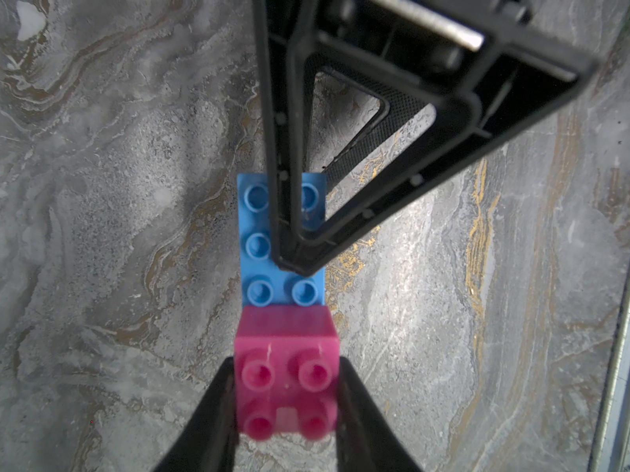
4 centimeters: is the spot at [273, 194] farther than that from the camera? (yes/no) -> Yes.
Depth estimate for the long light blue brick @ [260, 245], please. Roughly is fine. Answer in a sentence. -> Looking through the camera, the long light blue brick @ [260, 245] is about 9 centimeters away.
Check which of the pink brick @ [287, 339] and the spot at [564, 263] is farther from the camera. Answer in a sentence. -> Of the two, the pink brick @ [287, 339] and the spot at [564, 263], the farther is the spot at [564, 263].
When you look at this picture and think about how far things are from the camera, which would you say is nearer, the spot at [333, 397] or the spot at [79, 26]? Answer in a sentence. -> Between the spot at [333, 397] and the spot at [79, 26], the lens is nearest to the spot at [333, 397].
